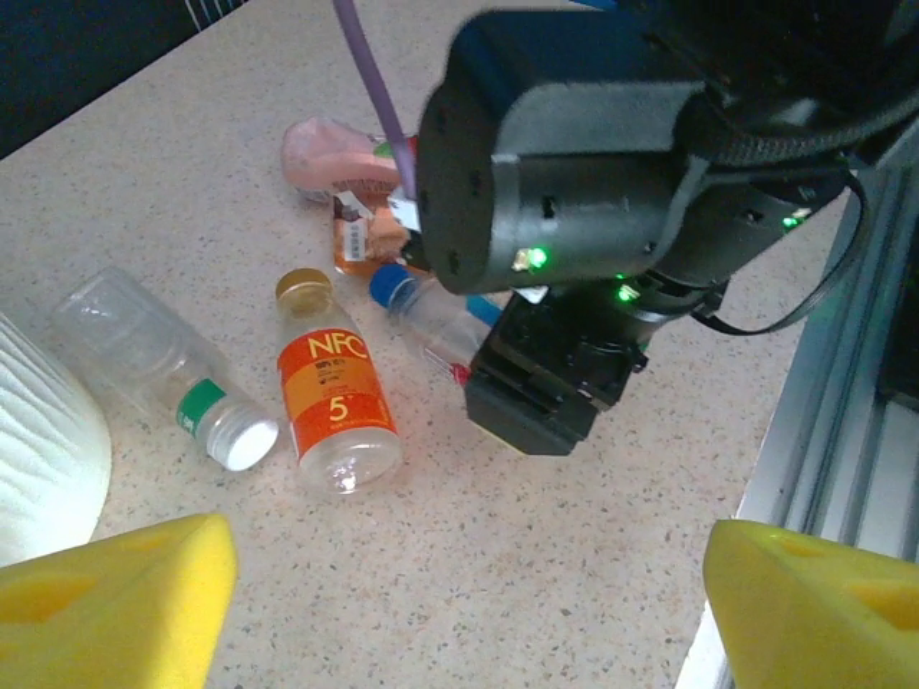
- Ignore everything else; how wide is the orange-labelled bottle located at 349,445?
- Approx. 2.1 inches
- Distance of the orange-labelled bottle located at 349,445 from the lens?
- Approx. 11.5 inches
